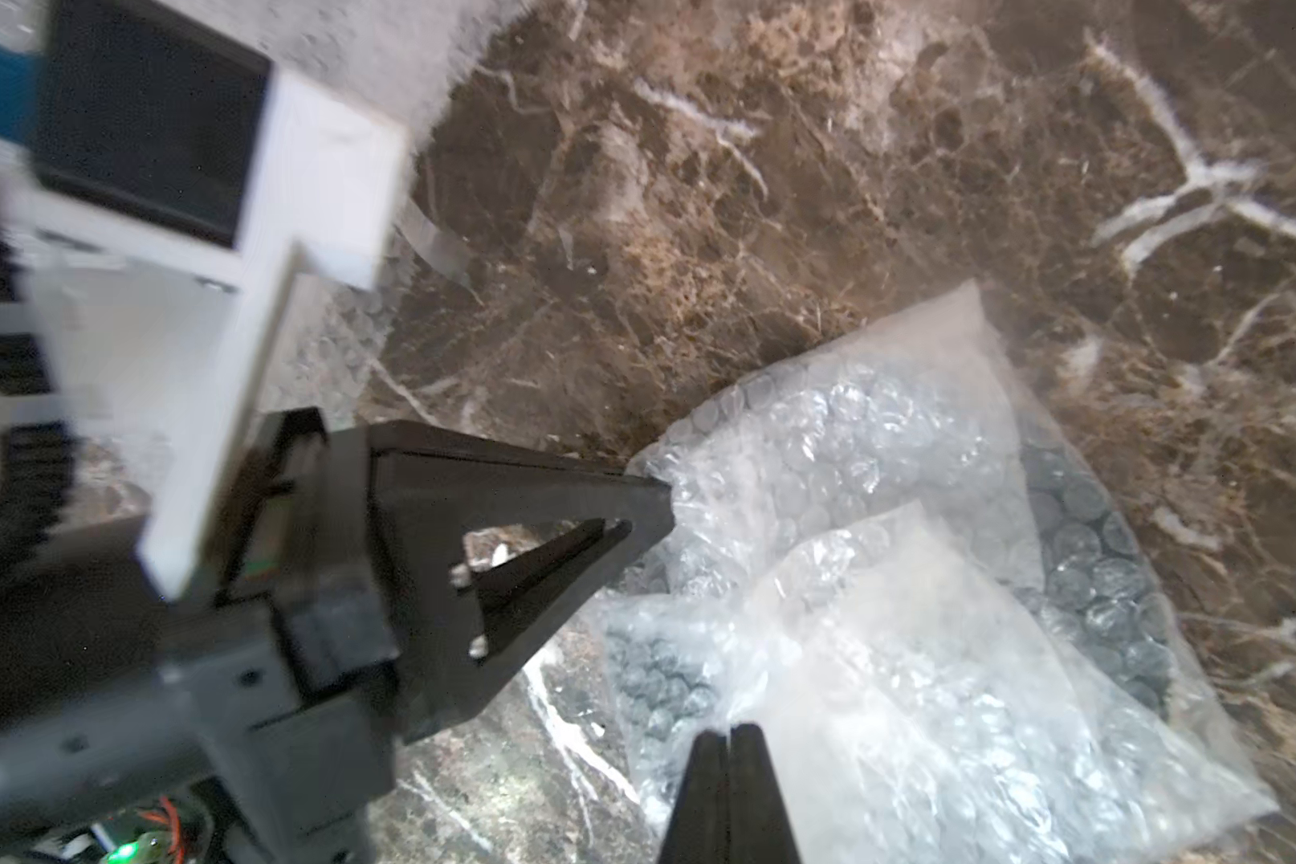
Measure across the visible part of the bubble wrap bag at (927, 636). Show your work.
True size ≈ 16.6 cm
Endpoints: (640, 790), (1129, 530)
Size in pixels = √((1129 − 640)² + (790 − 530)²) = 554 px
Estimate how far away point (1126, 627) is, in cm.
13.0
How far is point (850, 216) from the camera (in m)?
0.161
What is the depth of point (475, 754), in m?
0.225
